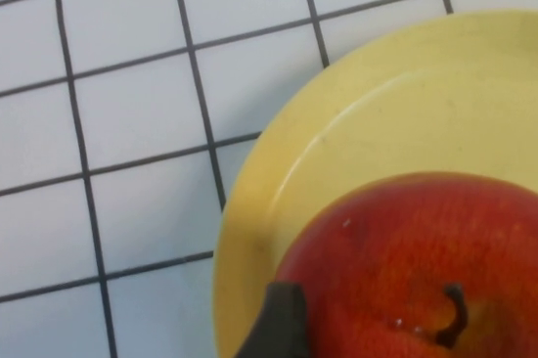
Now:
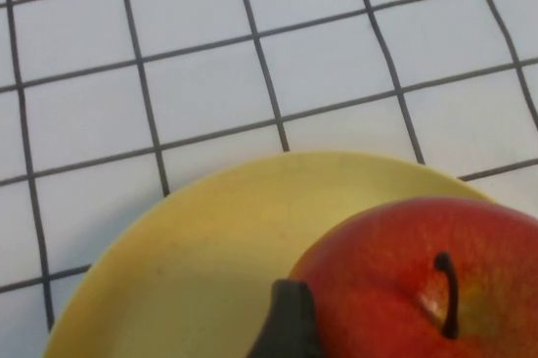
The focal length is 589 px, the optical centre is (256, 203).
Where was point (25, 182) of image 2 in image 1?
[186, 54]
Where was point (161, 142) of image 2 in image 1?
[319, 12]
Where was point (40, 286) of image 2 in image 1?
[206, 152]
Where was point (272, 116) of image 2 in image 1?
out of view
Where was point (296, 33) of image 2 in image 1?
out of view
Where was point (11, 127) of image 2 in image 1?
[168, 0]
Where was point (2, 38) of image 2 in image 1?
out of view
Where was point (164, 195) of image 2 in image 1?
[323, 65]
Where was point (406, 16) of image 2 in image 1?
out of view
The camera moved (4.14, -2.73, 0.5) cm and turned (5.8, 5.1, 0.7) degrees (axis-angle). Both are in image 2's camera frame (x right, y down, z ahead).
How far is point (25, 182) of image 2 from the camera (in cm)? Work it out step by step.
In image 1: (186, 54)
Lens distortion: small
Corrected for the turn = (186, 54) rotated by (-5.8, -5.1, -0.7) degrees = (133, 116)
Parallax in x = 133 − 25 = 108 px
Pixels from centre = 133 − 256 = -123 px
Depth = (focal length × move right − pixels from centre × move ahead) / parallax = (589 × 4.14 − (-123) × 0.5) / 108 = (2438.46 − (-61.5)) / 108 = 2499.96 / 108 = 23.1 cm
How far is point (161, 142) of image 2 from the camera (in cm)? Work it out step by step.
In image 1: (319, 12)
Lens distortion: small
Corrected for the turn = (319, 12) rotated by (-5.8, -5.1, -0.7) degrees = (263, 76)
Parallax in x = 263 − 161 = 102 px
Pixels from centre = 263 − 256 = 7 px
Depth = (focal length × move right − pixels from centre × move ahead) / parallax = (589 × 4.14 − 7 × 0.5) / 102 = (2438.46 − 3.5) / 102 = 2434.96 / 102 = 23.9 cm
